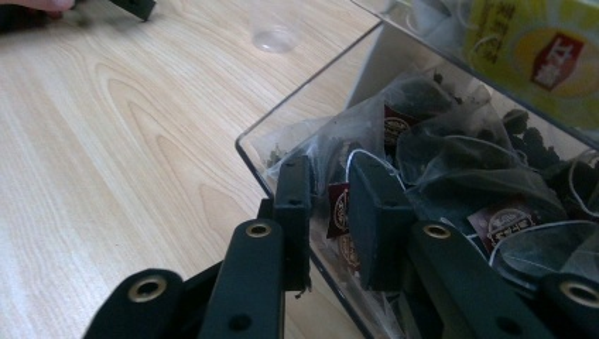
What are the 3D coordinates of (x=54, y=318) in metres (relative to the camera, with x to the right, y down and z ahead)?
(-0.120, 0.073, 0.149)

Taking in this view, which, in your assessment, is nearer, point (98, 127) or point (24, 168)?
point (24, 168)

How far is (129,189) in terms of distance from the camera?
199 mm

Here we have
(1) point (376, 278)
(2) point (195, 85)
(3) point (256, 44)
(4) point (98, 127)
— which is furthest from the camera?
(3) point (256, 44)

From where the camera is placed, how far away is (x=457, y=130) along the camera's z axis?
0.354 feet

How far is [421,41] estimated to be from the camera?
8.7cm

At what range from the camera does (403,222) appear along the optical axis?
7.5cm

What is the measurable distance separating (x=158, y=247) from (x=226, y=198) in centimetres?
4.9

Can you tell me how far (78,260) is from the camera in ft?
0.55

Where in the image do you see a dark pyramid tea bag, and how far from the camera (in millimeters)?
(437, 163), 100 millimeters

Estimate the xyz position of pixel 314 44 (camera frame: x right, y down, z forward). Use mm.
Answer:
(17, -136, 335)

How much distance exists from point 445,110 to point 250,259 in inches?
4.01

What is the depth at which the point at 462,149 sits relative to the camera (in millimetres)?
106

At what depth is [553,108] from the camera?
0.213ft

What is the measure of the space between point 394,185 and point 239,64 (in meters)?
0.25

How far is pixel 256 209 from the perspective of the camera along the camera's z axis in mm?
198

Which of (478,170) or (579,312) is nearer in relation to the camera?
(579,312)

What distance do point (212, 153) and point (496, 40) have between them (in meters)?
0.19
